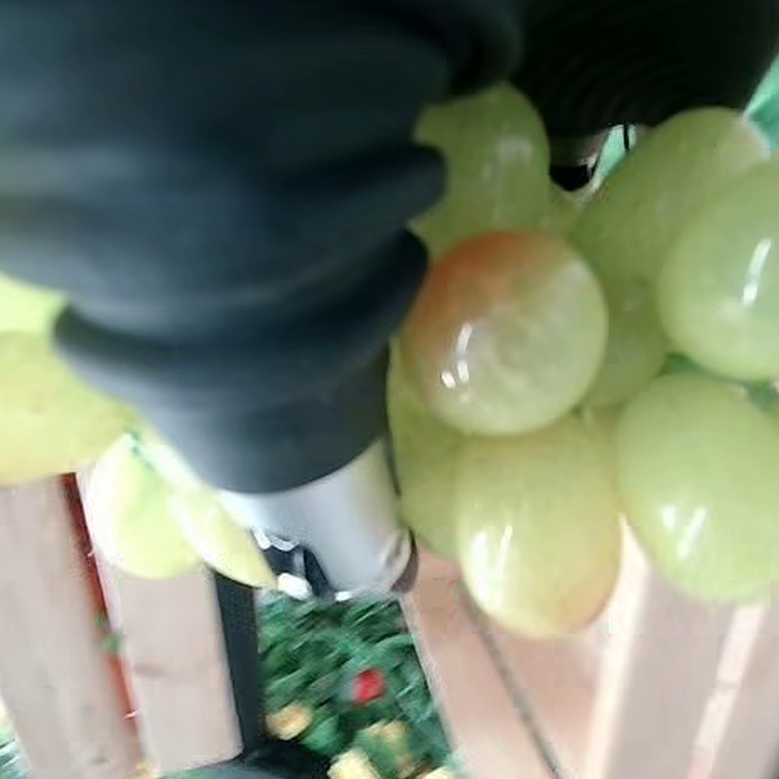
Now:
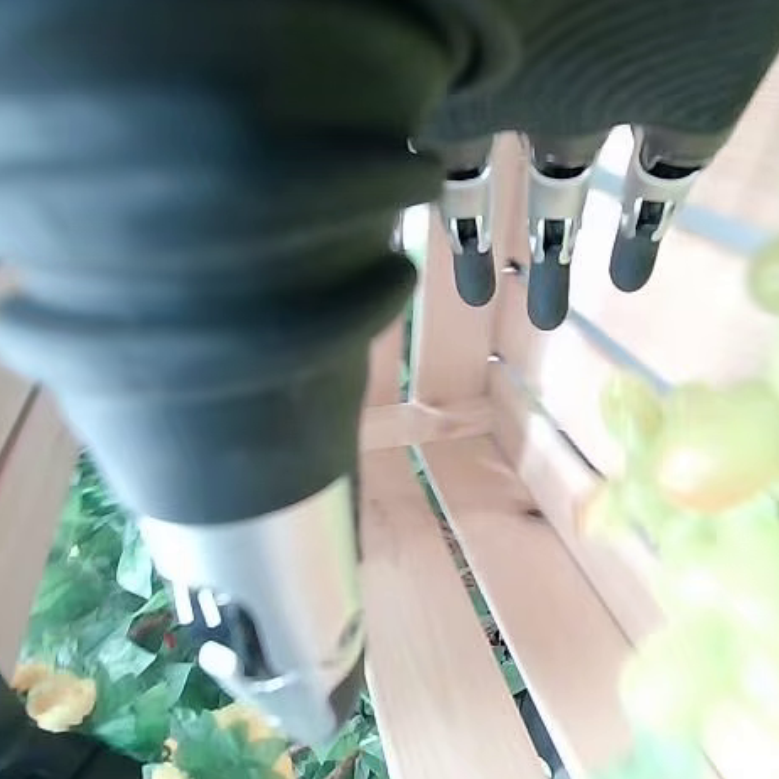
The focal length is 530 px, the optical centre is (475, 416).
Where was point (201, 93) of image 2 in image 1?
on the gripper
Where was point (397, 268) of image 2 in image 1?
on the gripper
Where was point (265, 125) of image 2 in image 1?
on the gripper
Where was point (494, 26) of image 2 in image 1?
on the gripper
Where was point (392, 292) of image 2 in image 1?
on the gripper
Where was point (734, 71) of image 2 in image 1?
on the gripper
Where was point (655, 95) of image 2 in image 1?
on the gripper
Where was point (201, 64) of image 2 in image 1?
on the gripper
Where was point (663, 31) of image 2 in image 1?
on the gripper
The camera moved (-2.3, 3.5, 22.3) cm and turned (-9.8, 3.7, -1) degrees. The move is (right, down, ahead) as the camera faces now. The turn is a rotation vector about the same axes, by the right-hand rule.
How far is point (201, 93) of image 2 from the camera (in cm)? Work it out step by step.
In image 1: it moves with the camera, so can't triangulate
Depth by eye ≈ 3.9 cm
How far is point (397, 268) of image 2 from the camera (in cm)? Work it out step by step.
In image 1: it moves with the camera, so can't triangulate
Depth by eye ≈ 5.9 cm
